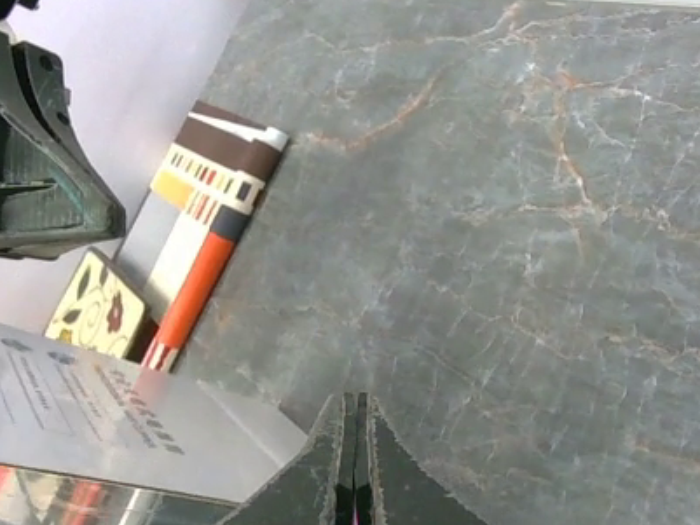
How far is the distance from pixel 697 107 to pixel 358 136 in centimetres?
22.4

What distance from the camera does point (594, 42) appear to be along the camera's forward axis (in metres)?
0.340

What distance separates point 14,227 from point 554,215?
23.9cm

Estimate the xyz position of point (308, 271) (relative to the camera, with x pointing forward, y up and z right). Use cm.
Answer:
(44.4, -0.6, -2.7)

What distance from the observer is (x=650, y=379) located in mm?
253

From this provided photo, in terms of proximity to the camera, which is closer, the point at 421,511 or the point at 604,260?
the point at 421,511

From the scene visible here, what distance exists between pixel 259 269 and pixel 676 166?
292 millimetres

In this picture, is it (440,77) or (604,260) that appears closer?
(604,260)

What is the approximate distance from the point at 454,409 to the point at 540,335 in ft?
0.176

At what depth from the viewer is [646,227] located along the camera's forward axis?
0.279 meters

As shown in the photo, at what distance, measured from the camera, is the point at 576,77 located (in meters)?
0.338

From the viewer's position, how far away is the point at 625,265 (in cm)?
28.0

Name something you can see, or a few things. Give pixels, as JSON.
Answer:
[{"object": "lid", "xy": [39, 395]}]

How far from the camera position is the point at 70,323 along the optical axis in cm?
69.0

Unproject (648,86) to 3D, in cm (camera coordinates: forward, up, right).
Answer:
(30.6, 7.8, 13.3)

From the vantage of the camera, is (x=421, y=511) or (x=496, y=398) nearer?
(x=421, y=511)

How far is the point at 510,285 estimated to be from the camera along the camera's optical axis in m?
0.319

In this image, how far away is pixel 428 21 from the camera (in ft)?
1.478
